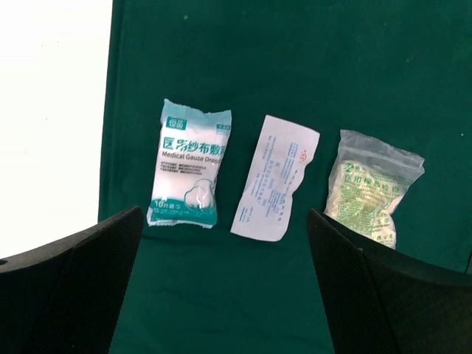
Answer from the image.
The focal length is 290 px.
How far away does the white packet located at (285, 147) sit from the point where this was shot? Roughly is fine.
26 cm.
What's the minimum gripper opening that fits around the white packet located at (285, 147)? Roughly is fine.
5 cm.
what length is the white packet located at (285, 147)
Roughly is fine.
11 cm.
